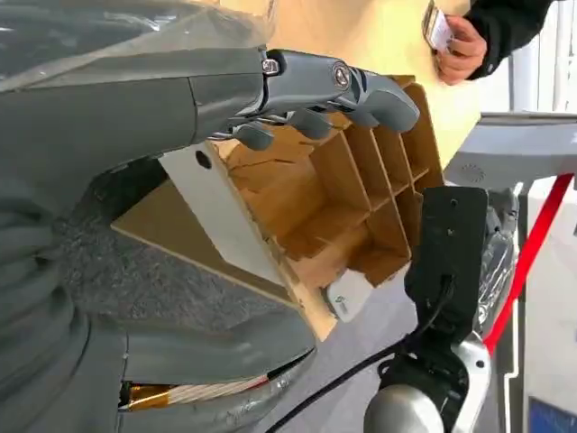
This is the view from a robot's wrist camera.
1. Need to know if the spot at pixel (376,145) is further from the camera than the spot at pixel (306,309). Reply YES or NO.
NO.
2. How much distance separates the camera from the spot at pixel (316,317)?
486 millimeters.
3. Tell me the distance between the camera and the spot at pixel (463,65).
583 millimeters.
4. How far off is the spot at pixel (62,248) from whoever took this picture?
903 millimeters.
5. How far is the spot at pixel (338,141) to the spot at pixel (463,65)?
389 millimeters.
6. Determine whether the spot at pixel (286,267) is located at a distance greater than 980 millimeters from the camera. Reply YES or NO.
NO.
